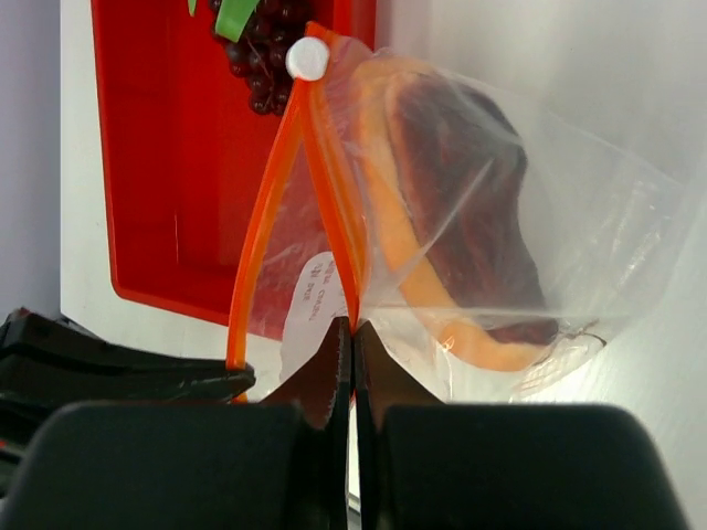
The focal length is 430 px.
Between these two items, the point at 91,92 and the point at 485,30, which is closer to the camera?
the point at 485,30

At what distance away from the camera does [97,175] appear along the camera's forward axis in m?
0.583

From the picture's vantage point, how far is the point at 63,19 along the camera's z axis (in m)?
0.564

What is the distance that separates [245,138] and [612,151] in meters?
0.331

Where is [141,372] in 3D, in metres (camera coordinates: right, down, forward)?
(-0.119, 0.057, 0.237)

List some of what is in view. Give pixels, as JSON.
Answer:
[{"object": "white label", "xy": [312, 296]}]

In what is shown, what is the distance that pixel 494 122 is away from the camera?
327 mm

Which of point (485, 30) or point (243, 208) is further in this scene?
point (243, 208)

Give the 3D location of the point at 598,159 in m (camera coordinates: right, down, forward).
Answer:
(0.167, -0.077, 0.298)

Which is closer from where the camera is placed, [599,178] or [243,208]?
[599,178]

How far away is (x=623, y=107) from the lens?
28.7 centimetres

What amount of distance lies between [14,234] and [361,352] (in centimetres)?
74.3

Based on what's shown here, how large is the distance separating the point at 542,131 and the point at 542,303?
0.412 feet

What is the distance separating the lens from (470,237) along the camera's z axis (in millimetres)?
331

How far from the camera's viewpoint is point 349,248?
0.472 feet

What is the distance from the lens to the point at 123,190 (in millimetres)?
453

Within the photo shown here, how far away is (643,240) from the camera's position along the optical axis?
29.3 cm

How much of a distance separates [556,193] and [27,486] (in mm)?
338
